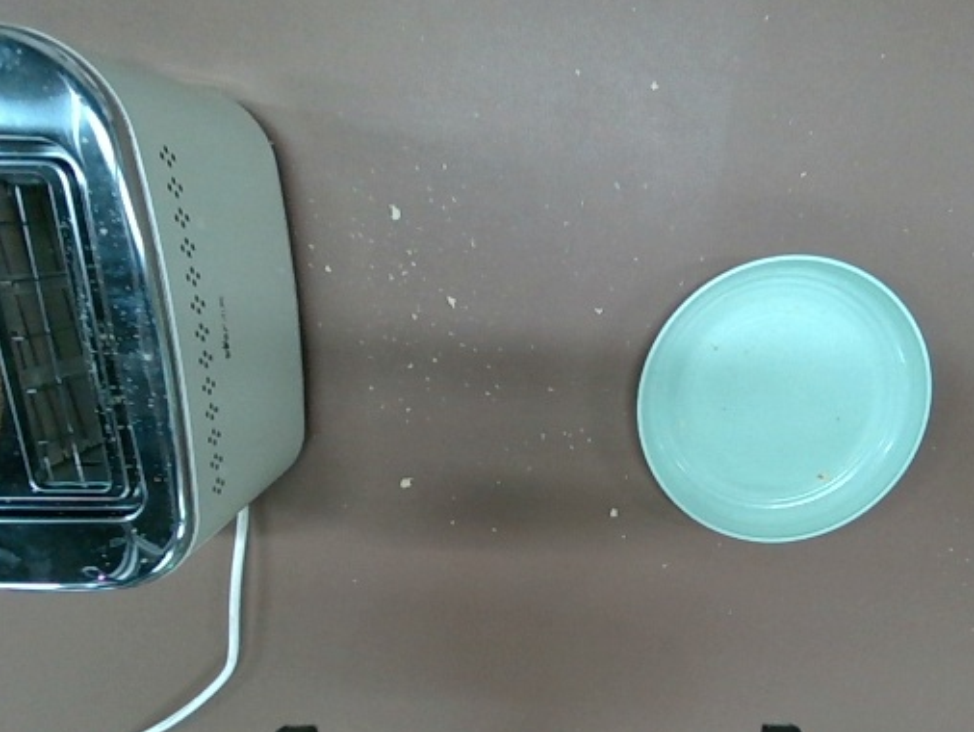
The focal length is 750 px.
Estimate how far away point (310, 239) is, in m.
0.484
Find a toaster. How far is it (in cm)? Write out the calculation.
Position in the image: (208, 336)
Edge pixels: (136, 70), (136, 584)
Span in pixels = 584 - 70 = 514 px
True span ≈ 23.7 cm
Distance from the camera = focal length · true span / span in pixels = 750 · 23.7 / 514 = 34.6 cm
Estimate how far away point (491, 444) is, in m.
0.531
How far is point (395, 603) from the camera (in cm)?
56.9
